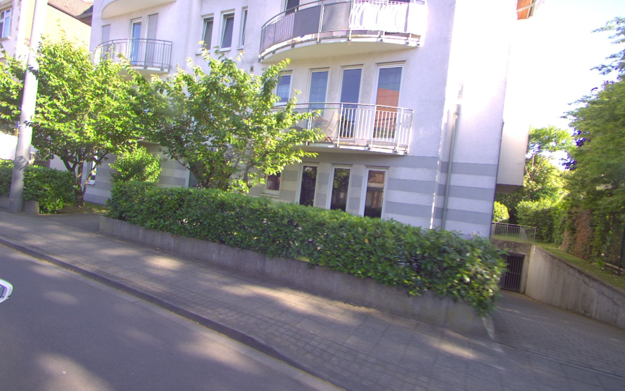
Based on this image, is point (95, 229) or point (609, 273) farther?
point (609, 273)

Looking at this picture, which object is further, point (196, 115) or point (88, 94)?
point (88, 94)

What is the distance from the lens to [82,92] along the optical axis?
1015 centimetres

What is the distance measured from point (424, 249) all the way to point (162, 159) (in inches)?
457

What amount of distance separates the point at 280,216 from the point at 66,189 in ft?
25.4

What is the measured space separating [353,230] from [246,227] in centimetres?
198

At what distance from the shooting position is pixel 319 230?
15.8 feet

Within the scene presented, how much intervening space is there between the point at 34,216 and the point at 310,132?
25.3ft

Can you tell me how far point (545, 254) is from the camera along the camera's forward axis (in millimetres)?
15514

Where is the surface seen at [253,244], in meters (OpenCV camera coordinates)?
(-1.01, 0.65, 5.41)

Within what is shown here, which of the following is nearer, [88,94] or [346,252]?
[346,252]

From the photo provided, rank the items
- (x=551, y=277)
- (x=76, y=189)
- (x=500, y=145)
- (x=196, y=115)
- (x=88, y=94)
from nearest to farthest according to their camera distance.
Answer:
(x=196, y=115) < (x=500, y=145) < (x=76, y=189) < (x=88, y=94) < (x=551, y=277)

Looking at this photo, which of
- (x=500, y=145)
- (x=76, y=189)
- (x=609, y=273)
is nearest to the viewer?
(x=500, y=145)

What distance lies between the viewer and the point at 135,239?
680cm

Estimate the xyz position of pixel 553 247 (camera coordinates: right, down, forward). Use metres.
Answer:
(13.76, 2.40, 18.46)

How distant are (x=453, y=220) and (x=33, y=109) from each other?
11.9 m

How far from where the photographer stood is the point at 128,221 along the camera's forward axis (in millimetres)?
7078

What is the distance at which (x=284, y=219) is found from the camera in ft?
16.7

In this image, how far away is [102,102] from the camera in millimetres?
10374

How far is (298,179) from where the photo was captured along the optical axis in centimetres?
999

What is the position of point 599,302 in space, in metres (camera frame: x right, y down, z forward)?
(7.48, 2.48, 8.40)

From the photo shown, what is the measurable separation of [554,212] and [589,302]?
11253 millimetres

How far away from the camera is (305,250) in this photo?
495cm
